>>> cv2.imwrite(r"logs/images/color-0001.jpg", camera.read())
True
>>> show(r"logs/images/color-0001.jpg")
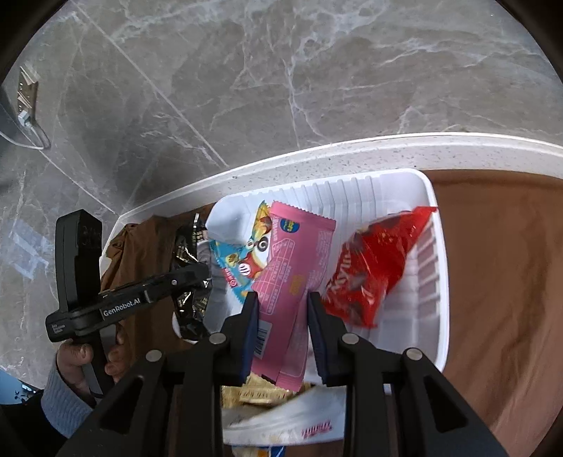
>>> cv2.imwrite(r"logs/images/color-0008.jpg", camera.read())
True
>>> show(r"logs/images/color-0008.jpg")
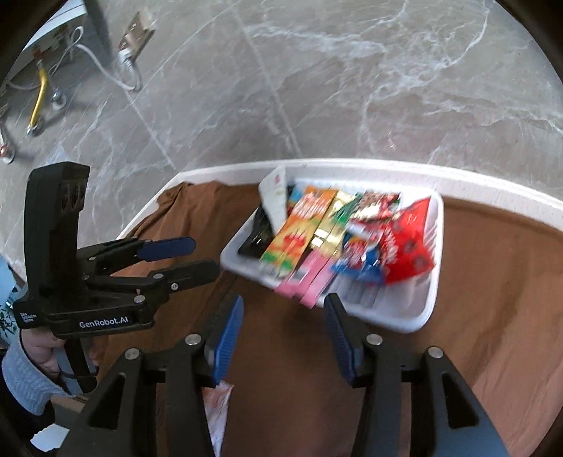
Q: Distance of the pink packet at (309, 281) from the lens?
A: 8.7 inches
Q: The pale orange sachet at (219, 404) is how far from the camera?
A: 6.8 inches
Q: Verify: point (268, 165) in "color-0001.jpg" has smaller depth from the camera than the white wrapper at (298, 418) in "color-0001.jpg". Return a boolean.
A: false
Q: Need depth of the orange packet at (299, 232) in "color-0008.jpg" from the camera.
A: 9.7 inches
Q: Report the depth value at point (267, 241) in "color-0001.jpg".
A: 7.7 inches
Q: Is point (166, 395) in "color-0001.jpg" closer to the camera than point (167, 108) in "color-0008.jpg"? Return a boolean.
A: true
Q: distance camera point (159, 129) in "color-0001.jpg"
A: 8.3 inches
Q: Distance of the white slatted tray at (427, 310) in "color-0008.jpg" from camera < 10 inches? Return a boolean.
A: true
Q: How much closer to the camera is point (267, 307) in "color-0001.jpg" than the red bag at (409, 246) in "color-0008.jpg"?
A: 3.0 inches
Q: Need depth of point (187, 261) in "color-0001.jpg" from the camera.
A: 7.9 inches
